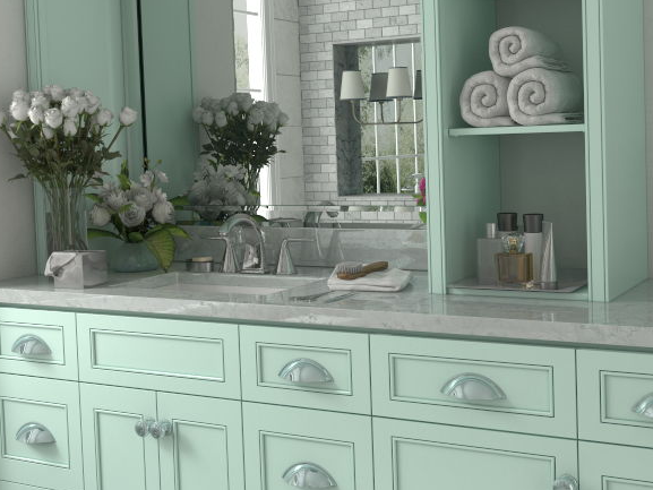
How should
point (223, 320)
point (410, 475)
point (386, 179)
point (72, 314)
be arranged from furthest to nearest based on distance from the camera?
1. point (386, 179)
2. point (72, 314)
3. point (223, 320)
4. point (410, 475)

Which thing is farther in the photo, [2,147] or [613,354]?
[2,147]

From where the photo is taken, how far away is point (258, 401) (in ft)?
9.04

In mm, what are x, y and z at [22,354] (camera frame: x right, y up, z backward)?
(-955, -343, -3213)

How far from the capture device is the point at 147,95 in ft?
12.3

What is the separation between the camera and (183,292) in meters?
2.98

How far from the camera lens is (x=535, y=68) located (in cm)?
261

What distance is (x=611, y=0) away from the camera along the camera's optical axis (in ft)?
8.25

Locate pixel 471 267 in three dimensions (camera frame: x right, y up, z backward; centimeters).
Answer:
(42, -7, -290)

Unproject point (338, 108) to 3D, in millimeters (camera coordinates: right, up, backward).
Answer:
(42, 461, -3353)

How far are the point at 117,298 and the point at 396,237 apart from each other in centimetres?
91

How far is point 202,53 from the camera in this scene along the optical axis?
3616mm

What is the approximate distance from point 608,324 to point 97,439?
1.61 meters

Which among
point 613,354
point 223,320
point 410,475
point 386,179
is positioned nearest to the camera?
point 613,354

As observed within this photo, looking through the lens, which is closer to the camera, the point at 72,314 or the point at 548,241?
the point at 548,241

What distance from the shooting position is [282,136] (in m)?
3.48

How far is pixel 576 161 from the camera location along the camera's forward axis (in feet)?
9.72

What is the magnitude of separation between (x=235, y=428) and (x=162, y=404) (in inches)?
10.2

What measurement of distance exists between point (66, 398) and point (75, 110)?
0.89 meters

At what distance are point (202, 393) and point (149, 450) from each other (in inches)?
10.8

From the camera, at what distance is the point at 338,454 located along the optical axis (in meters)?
2.65

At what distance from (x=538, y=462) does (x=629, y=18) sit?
1215mm
